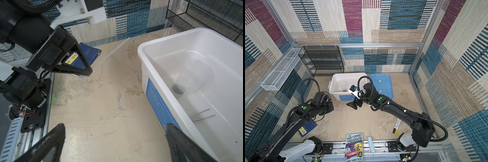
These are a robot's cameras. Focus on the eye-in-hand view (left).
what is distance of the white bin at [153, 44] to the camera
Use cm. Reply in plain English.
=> Around 29.2 cm.
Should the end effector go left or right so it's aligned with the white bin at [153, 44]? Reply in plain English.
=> My answer: right.
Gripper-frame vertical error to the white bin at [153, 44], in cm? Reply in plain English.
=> Nudge it 1.9 cm up.
